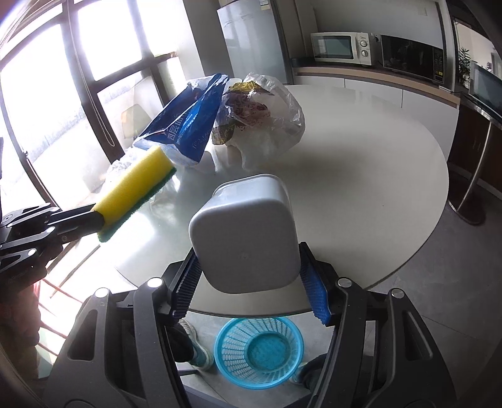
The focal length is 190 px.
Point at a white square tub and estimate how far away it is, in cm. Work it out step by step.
Location: (246, 238)
Edge pixels: (193, 249), (295, 225)
Size in pixels = √((295 - 193)² + (249 - 225)²) = 105 px
Physical size ≈ 5.4 cm
Depth = focal length · physical size / size in pixels = 190 · 5.4 / 105 = 9.8 cm
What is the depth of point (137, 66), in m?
1.287
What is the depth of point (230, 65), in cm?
142.2
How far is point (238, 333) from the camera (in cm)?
57.0
